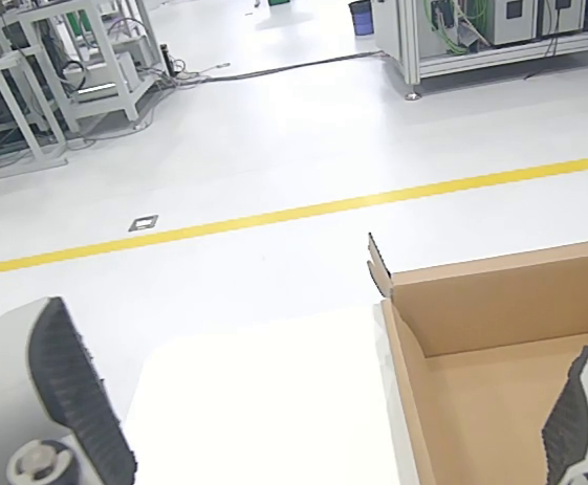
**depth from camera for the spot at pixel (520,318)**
around 0.39 m

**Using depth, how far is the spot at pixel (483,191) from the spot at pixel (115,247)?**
around 1.55 m

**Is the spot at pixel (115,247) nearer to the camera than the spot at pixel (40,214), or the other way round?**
the spot at pixel (115,247)

